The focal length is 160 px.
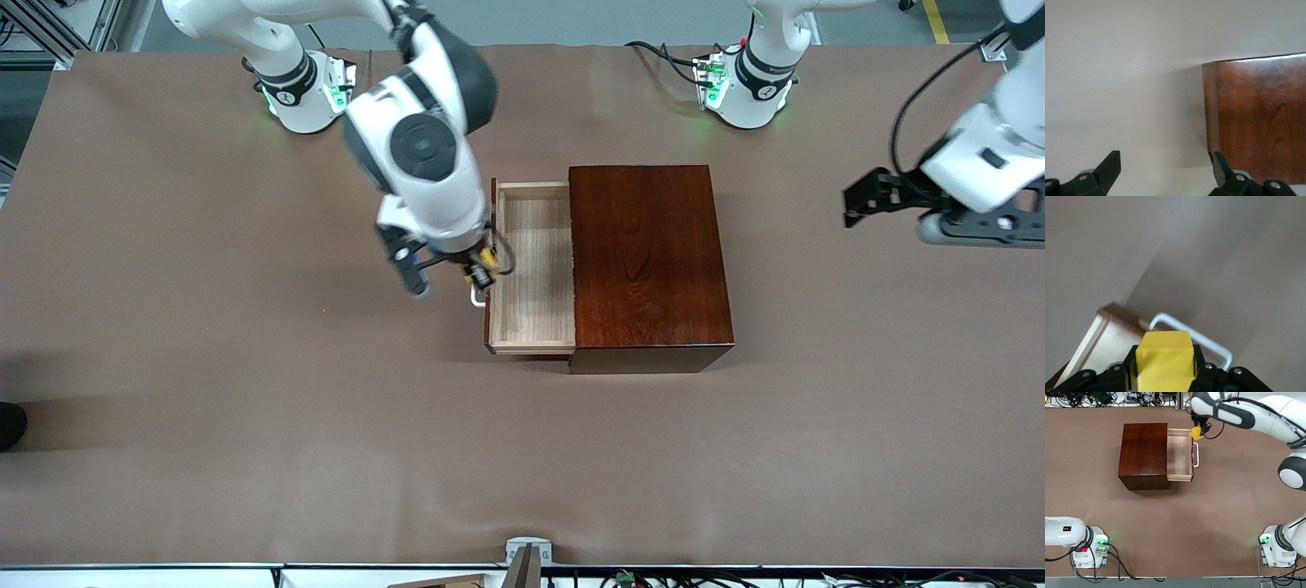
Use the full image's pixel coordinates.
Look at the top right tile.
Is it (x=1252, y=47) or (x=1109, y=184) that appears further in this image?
(x=1252, y=47)

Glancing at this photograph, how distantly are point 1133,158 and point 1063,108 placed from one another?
1.113ft

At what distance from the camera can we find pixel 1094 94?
0.60 m

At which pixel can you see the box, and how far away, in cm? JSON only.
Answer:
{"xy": [1257, 118], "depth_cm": 38.7}

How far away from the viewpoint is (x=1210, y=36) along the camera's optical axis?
1.830 feet

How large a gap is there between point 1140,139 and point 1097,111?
20.1 centimetres

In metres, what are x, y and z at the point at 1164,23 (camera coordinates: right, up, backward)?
(-0.042, 0.267, -0.552)

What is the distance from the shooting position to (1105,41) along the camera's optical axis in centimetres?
56.6

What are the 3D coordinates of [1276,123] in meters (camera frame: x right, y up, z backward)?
(0.248, -0.059, -0.388)

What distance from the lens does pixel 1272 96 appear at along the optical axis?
0.38 meters

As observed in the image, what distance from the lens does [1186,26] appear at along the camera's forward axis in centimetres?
55.3

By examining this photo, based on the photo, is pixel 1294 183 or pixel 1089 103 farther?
pixel 1089 103

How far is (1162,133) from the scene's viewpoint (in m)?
0.63

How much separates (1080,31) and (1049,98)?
0.934 feet

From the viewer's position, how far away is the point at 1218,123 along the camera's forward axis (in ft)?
1.29

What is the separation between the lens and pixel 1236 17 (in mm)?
545

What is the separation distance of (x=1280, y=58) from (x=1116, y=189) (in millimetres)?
758

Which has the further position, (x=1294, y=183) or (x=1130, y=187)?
(x=1130, y=187)
